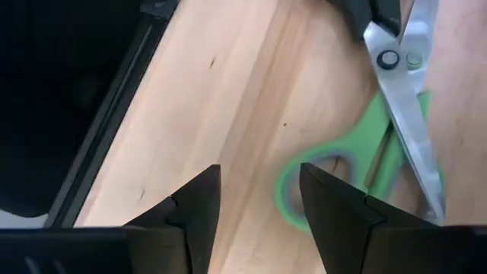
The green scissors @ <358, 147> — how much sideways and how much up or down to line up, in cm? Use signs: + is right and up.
(4.8, 0.6)
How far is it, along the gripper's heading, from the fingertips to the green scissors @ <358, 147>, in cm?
1.9
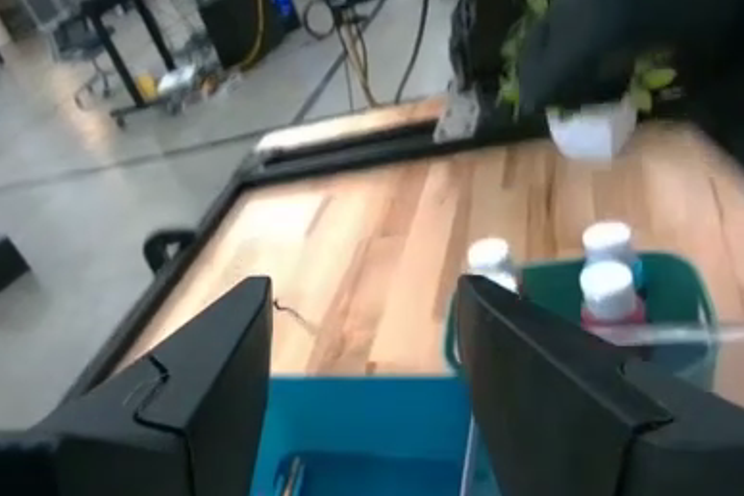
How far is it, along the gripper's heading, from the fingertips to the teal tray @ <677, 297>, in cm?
23.2
